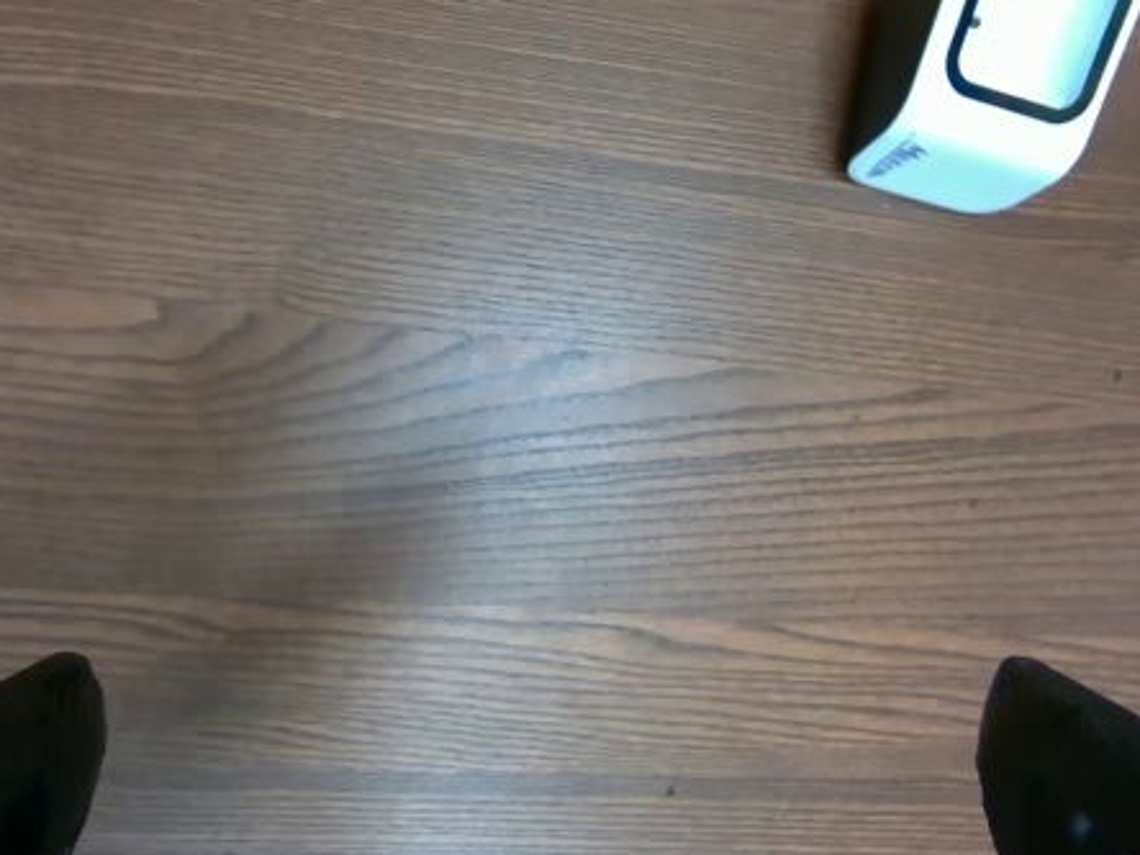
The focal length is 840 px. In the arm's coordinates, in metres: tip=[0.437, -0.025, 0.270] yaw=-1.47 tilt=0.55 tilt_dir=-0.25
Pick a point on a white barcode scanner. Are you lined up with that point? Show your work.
White barcode scanner: at (1002, 73)
Going straight down, the gripper lands at: (399, 521)
Error right in the image ≈ 0.244 m
Error up in the image ≈ 0.192 m
Image right, in the arm's axes = (cos(yaw), sin(yaw)) = (cos(-1.47), sin(-1.47)) = (0.101, -0.995)
Image up, in the arm's axes = (-sin(yaw), cos(yaw)) = (0.995, 0.101)
Move = error right × image right + error up × image up = 0.244 × (0.101, -0.995) + 0.192 × (0.995, 0.101) = (0.216, -0.223) m
Target = tip + move = (0.437, -0.025) + (0.216, -0.223) = (0.653, -0.248) m
Distance to move = √(0.216² + (-0.223)²) = 0.310 m
Lined up (within 0.02 m)? 0.310 ≥ 0.02, so no
